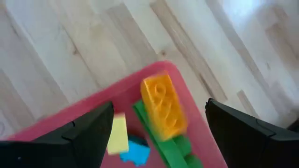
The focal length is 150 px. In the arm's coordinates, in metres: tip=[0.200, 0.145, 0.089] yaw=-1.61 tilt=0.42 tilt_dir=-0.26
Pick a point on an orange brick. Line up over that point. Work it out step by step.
Orange brick: pixel (163, 107)
Spot straight below the gripper: (154, 102)
Offset right in the image ~ 0.011 m
Offset up in the image ~ -0.005 m
Image right, in the arm's axes = (cos(yaw), sin(yaw)) = (cos(-1.61), sin(-1.61)) = (-0.039, -0.999)
Image up, in the arm's axes = (-sin(yaw), cos(yaw)) = (0.999, -0.039)
Move = offset right * image right + offset up * image up = 0.011 * (-0.039, -0.999) + (-0.005) * (0.999, -0.039) = (-0.005, -0.011) m
New position = tip + move = (0.200, 0.145) + (-0.005, -0.011) = (0.195, 0.134) m
Length of the move = sqrt((-0.005)**2 + (-0.011)**2) = 0.012 m
Lined up before moving (within 0.02 m)? 0.012 < 0.02, so yes
